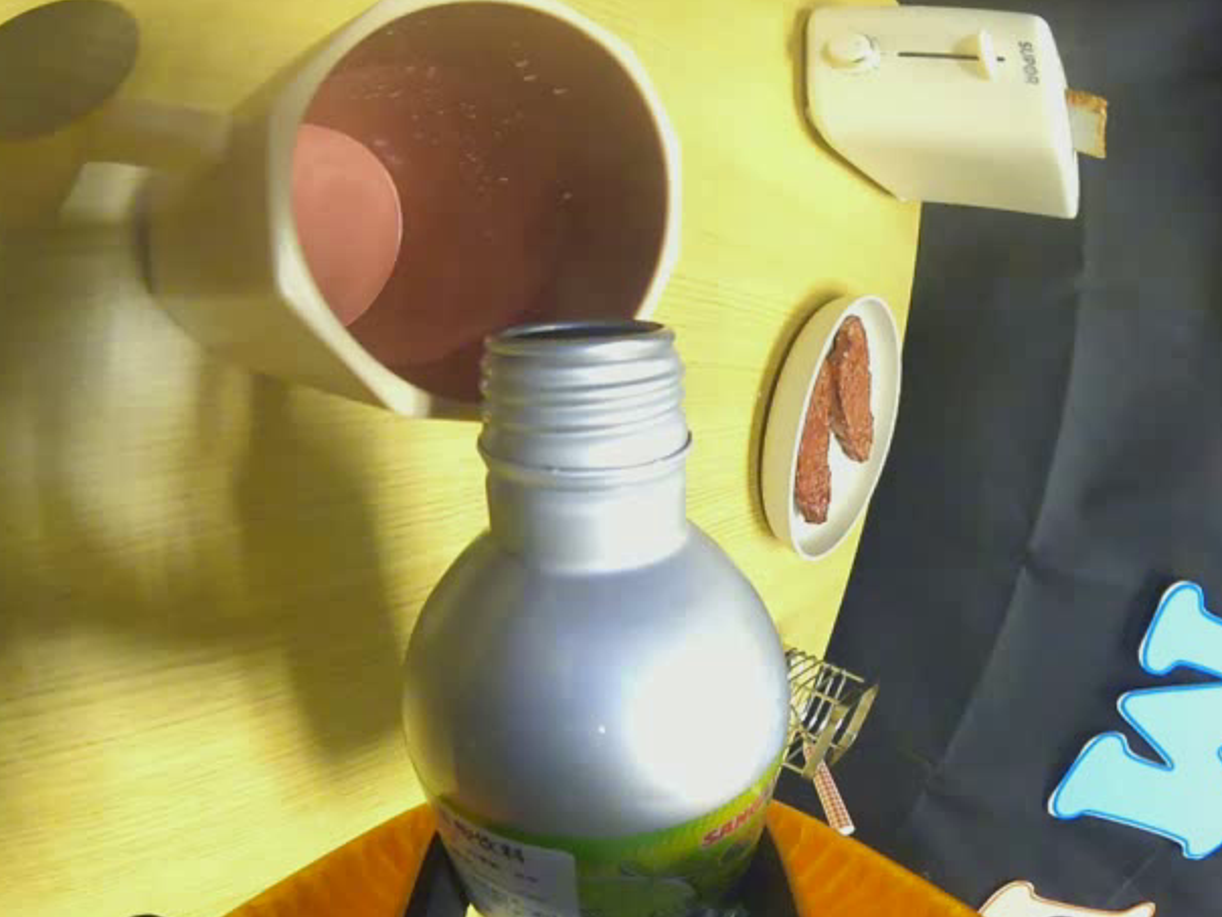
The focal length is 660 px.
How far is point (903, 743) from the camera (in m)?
0.643
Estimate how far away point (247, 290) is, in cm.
7.9
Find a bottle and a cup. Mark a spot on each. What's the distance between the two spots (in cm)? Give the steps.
Bottle: pixel (593, 709), depth ~ 8.0 cm
Cup: pixel (421, 203), depth ~ 15.6 cm
Difference in the image plane ~ 14.2 cm
Depth difference = 15.6 - 8.0 = 7.6 cm
Straight-line distance = sqrt(difference in the image plane**2 + depth difference**2) = sqrt(14.2**2 + 7.6**2) = 16.1 cm
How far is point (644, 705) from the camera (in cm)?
8.1
